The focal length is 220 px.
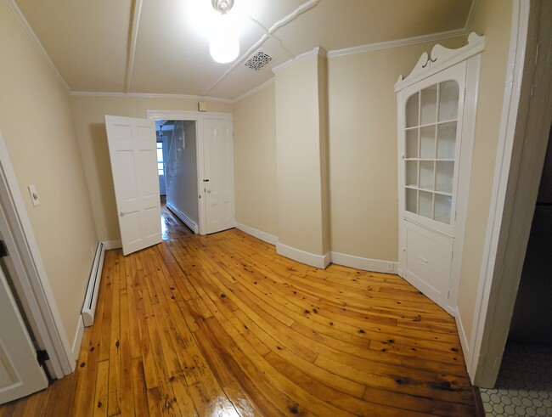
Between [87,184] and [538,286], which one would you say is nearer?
[538,286]

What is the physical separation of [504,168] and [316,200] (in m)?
1.76

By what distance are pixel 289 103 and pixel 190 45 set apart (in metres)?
1.24

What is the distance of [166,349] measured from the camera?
5.43 feet

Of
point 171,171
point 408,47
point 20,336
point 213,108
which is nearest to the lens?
point 20,336

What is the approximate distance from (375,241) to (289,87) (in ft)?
7.24

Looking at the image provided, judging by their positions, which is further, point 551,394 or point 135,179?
point 135,179

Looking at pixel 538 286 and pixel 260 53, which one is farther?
pixel 260 53

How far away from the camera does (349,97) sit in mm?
2488

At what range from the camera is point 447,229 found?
1914 millimetres

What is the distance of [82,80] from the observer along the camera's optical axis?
2891mm

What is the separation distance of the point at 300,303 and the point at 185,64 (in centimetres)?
302

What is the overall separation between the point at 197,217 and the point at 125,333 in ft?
9.01

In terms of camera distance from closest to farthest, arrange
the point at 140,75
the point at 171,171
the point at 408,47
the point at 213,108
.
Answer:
the point at 408,47, the point at 140,75, the point at 213,108, the point at 171,171

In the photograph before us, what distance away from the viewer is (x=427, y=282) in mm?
2137

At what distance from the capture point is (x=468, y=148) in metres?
1.67

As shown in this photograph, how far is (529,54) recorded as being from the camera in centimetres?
95

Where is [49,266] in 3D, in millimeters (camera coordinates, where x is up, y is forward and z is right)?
(-406, 1520, -1589)

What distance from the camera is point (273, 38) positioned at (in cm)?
215

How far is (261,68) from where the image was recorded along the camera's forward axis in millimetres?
2836

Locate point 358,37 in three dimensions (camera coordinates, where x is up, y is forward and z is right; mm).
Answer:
(1699, 2154, 824)

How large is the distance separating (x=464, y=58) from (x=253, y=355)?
273cm

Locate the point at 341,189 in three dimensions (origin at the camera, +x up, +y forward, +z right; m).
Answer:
(0.23, 2.69, 0.82)
